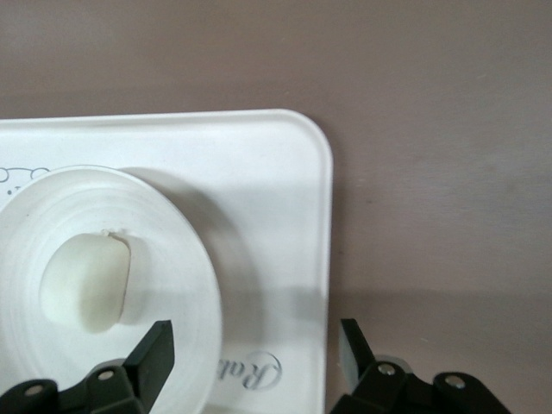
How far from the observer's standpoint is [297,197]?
0.700ft

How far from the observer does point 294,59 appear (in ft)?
0.699

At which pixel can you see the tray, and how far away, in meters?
[276, 198], 0.216 meters

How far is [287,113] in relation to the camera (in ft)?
0.680

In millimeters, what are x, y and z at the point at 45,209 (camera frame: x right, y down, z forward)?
(-180, 1, 256)

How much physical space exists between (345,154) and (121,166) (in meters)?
0.160

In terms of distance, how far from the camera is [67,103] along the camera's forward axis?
25.3cm

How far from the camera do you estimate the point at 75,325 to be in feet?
0.669

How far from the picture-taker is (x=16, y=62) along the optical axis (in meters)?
0.262

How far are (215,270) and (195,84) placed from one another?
12.9cm

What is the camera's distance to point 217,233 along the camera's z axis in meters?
0.227

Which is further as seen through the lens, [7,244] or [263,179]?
[7,244]

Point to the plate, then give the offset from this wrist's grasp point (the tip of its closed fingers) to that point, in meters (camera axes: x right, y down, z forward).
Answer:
(185, 250), offset (-0.053, -0.030, 0.069)

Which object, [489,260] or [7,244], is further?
[7,244]

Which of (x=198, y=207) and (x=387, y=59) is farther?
(x=198, y=207)

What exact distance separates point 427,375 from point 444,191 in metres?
0.113

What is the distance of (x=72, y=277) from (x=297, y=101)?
0.588 feet

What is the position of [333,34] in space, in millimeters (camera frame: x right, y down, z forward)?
(34, -108, 207)

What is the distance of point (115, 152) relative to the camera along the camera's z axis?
24.3 cm
